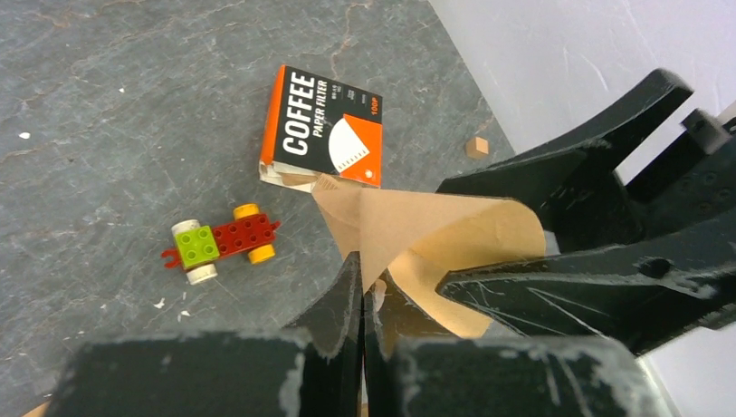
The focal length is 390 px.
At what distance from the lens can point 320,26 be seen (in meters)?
0.57

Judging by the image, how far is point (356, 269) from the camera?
0.12 m

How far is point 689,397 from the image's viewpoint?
0.67m

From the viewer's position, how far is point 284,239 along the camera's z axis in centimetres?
45.6

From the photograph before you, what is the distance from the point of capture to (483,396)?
1.19 inches

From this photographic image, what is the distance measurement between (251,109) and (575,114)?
50.8 centimetres

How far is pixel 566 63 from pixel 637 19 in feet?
0.35

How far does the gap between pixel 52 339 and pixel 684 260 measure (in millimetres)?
441

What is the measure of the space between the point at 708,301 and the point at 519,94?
0.63 meters

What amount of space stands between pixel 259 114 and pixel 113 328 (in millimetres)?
280

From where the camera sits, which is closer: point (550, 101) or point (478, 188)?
point (478, 188)

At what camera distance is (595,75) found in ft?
1.95

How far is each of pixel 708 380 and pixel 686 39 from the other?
1.775ft

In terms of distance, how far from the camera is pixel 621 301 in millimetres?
154

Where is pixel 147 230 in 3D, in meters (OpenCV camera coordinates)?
(-0.223, 0.022, 0.393)

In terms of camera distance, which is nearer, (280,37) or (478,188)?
(478,188)

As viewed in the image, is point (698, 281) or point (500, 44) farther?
point (500, 44)

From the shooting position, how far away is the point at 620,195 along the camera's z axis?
192 millimetres

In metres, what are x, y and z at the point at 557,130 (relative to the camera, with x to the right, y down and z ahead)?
(0.325, -0.133, 0.669)

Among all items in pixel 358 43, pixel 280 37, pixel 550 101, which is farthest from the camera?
pixel 550 101

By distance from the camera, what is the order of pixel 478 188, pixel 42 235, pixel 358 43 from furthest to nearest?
1. pixel 358 43
2. pixel 42 235
3. pixel 478 188

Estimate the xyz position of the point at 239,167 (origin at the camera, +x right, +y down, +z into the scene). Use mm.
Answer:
(-150, -48, 457)

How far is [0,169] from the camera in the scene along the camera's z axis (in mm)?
352
